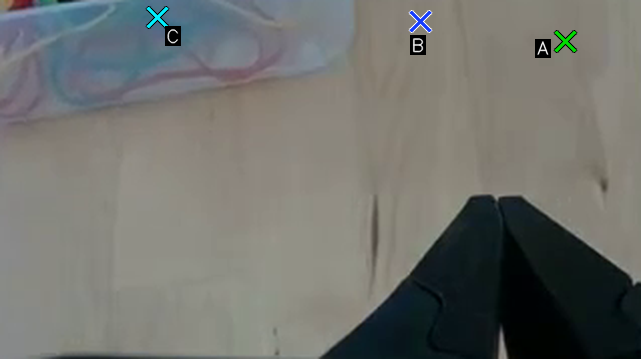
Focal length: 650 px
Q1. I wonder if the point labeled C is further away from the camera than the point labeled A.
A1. no

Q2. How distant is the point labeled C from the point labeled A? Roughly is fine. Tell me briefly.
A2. Best guess: 156 mm.

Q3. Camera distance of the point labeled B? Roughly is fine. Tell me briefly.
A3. Its depth is about 263 mm.

